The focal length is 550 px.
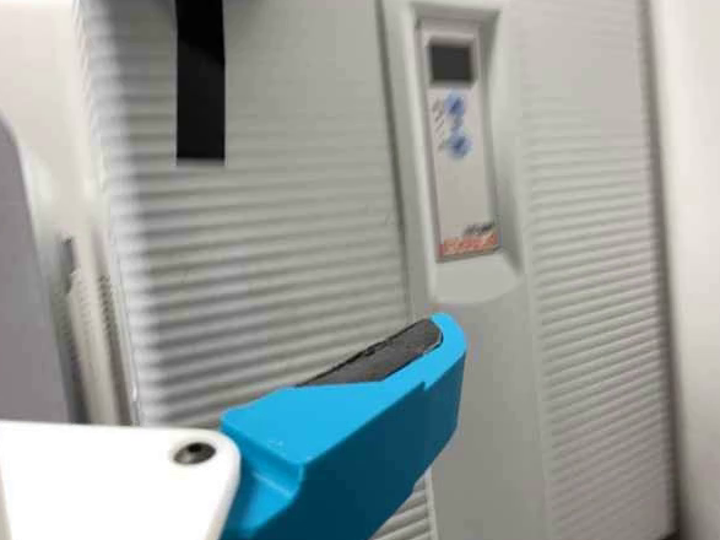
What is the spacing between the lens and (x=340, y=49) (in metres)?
0.252

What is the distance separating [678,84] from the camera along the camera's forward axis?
33.5 centimetres

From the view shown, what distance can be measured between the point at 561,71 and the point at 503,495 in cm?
23.6

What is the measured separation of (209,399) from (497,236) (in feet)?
0.544

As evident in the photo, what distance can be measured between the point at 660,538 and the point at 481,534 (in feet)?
0.535

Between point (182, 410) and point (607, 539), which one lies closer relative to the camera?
point (182, 410)

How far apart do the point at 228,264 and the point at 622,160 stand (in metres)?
0.245

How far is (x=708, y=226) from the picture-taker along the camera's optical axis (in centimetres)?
33.8

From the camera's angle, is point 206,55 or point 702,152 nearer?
point 206,55

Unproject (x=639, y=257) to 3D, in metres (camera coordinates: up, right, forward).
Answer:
(0.008, 0.176, 0.349)

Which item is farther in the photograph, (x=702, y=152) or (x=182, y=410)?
(x=702, y=152)

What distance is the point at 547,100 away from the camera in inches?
11.99

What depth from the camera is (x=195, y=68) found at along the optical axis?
0.229m

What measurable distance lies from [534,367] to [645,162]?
0.151m

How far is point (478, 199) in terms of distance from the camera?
289 millimetres

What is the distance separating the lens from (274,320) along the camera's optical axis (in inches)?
9.79

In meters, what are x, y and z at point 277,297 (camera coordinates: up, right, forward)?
(-0.012, -0.037, 0.248)

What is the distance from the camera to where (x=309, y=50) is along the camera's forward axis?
0.809 feet

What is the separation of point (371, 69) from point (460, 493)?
220 millimetres

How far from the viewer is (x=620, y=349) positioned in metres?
0.345

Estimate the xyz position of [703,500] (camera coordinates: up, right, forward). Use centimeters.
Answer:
(-15.4, 23.0, 37.0)
